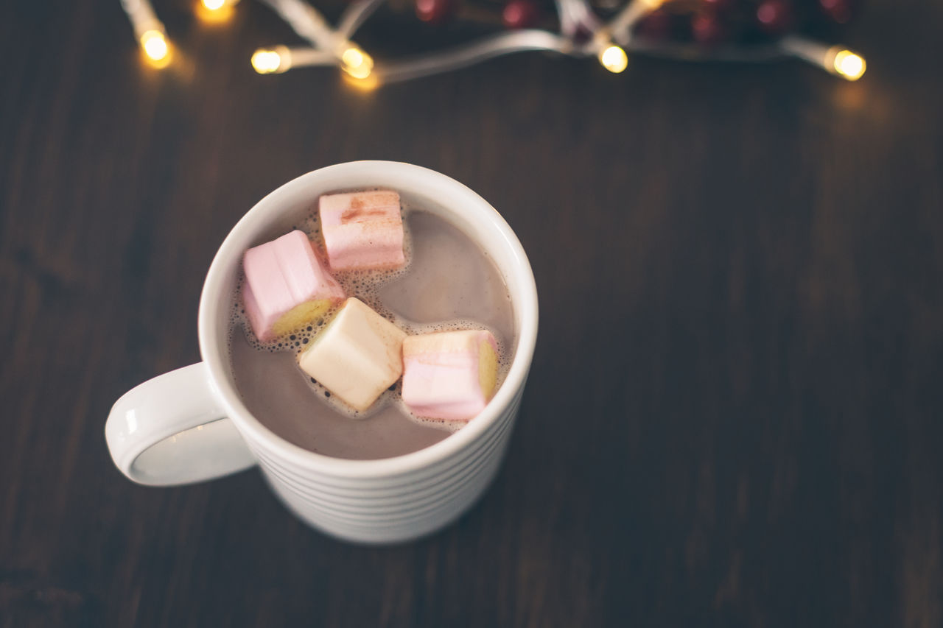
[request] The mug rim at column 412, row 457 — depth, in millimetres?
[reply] It's about 274 millimetres away.
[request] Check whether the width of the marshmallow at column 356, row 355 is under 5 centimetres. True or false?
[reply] True.
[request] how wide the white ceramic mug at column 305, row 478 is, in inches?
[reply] Approximately 3.5 inches.
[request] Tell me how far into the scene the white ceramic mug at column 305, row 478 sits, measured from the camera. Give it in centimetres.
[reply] Depth: 28.3 centimetres.
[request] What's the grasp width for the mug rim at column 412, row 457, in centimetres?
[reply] About 8.2 centimetres, judging by the image.
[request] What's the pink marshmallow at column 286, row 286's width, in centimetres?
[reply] Around 2.5 centimetres across.
